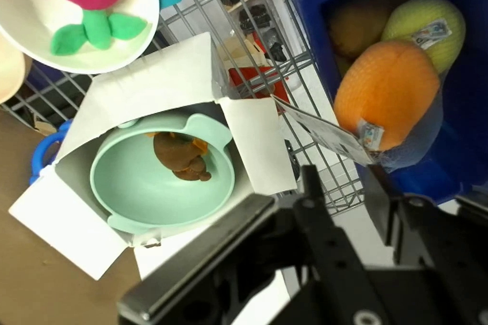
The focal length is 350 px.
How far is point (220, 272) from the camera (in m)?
0.095
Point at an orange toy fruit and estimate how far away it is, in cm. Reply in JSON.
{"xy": [386, 95], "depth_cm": 22.1}
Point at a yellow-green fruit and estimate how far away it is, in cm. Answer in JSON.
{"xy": [433, 16], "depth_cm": 25.0}
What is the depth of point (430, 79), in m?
0.232
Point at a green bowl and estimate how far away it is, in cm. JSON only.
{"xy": [146, 200], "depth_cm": 33.9}
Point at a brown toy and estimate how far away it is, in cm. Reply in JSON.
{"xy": [177, 155], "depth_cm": 29.8}
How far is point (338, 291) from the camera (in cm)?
7.6
